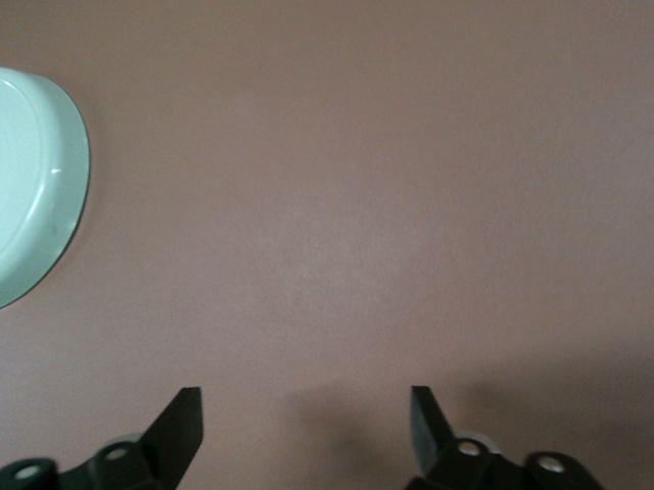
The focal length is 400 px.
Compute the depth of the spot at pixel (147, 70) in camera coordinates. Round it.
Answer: I'd say 26 cm.
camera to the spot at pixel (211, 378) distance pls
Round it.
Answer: Roughly 21 cm from the viewpoint.
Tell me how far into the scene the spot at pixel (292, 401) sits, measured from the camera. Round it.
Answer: About 20 cm.
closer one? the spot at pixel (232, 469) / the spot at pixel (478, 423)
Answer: The spot at pixel (478, 423) is nearer.
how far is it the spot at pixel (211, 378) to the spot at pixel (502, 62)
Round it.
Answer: Best guess: 23 cm.
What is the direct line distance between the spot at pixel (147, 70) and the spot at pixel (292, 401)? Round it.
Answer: approx 23 cm
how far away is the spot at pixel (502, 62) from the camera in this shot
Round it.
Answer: The camera is 20 cm from the spot at pixel (502, 62).
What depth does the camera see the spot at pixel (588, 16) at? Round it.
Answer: 19 cm or so.
